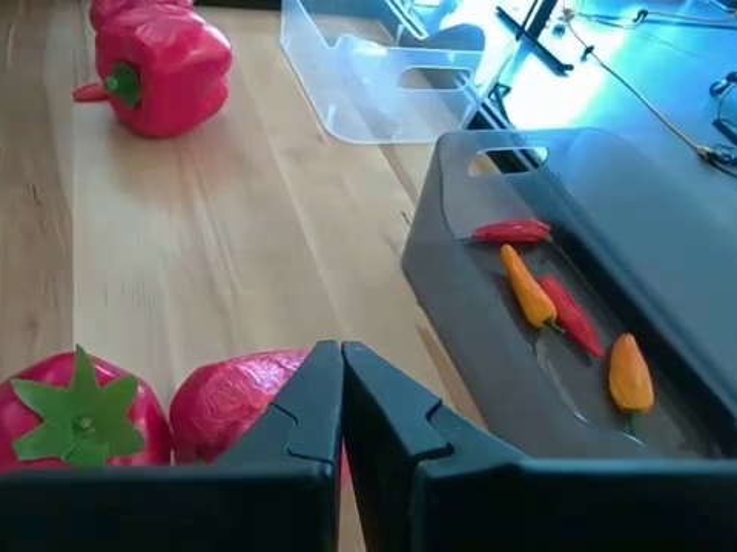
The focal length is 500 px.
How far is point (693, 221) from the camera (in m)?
0.267
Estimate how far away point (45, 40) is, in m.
0.403
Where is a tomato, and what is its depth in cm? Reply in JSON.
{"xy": [3, 431], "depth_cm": 14.7}
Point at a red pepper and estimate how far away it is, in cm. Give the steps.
Location: (163, 51)
Edge pixels: (106, 87), (229, 47)
Apparent size = sqrt((229 - 106)**2 + (87 - 47)**2) = 129 px
Physical size ~ 8.4 cm
Depth = focal length * physical size / apparent size = 500 * 8.4 / 129 = 32.6 cm
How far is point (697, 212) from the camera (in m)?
0.264
